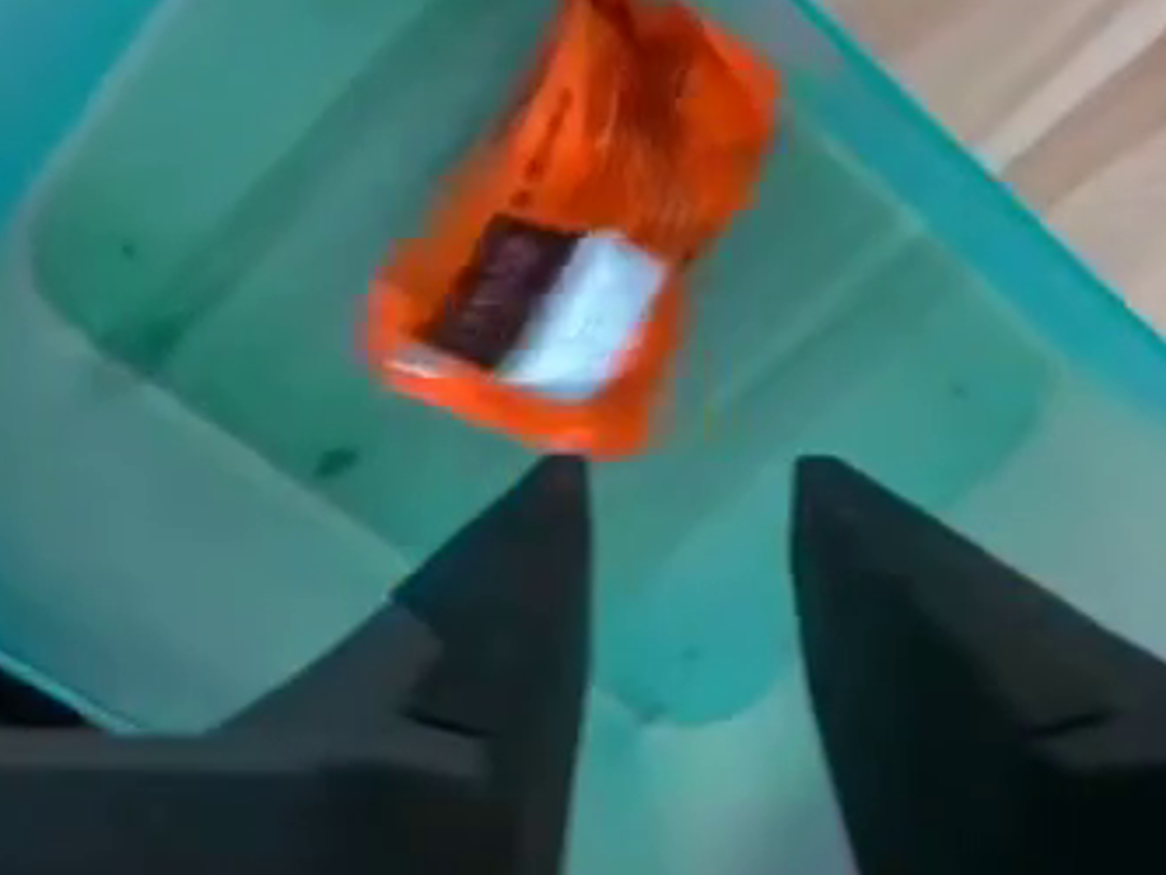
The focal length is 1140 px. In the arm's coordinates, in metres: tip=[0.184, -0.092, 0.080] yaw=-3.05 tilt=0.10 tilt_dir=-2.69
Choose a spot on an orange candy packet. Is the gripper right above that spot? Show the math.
Orange candy packet: at (526, 320)
Going straight down, the gripper lands at: (633, 325)
Gap right in the image ≈ -0.015 m
Gap up in the image ≈ 0.001 m
Image right, in the arm's axes = (cos(yaw), sin(yaw)) = (cos(-3.05), sin(-3.05)) = (-0.996, -0.091)
Image up, in the arm's axes = (-sin(yaw), cos(yaw)) = (0.091, -0.996)
Move = gap right × image right + gap up × image up = -0.015 × (-0.996, -0.091) + 0.001 × (0.091, -0.996) = (0.015, 0.000) m
Goal = tip + move = (0.184, -0.092) + (0.015, 0.000) = (0.199, -0.092) m
Length of the move = √(0.015² + 0.000²) = 0.015 m
Lined up (within 0.02 m)? 0.015 < 0.02, so yes
